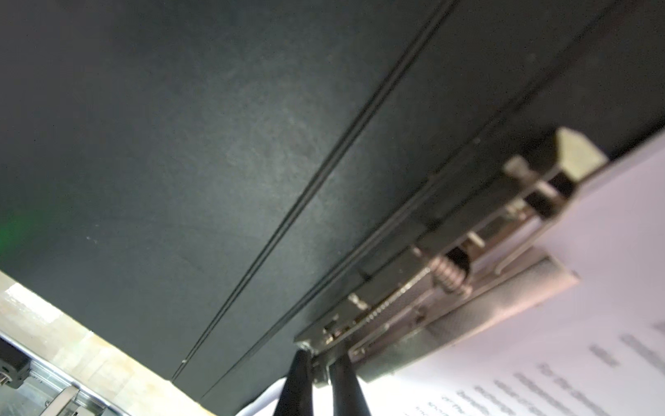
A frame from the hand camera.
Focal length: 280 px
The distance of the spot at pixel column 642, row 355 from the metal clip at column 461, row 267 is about 5 centimeters.
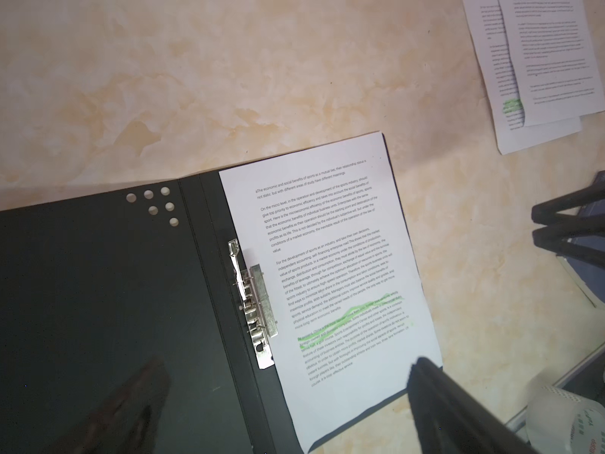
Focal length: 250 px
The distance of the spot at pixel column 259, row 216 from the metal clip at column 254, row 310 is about 9 centimeters.
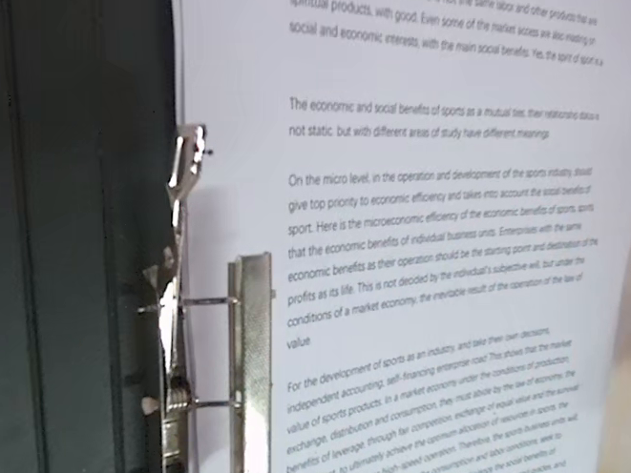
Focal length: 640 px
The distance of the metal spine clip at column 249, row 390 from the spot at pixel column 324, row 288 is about 5 centimeters.
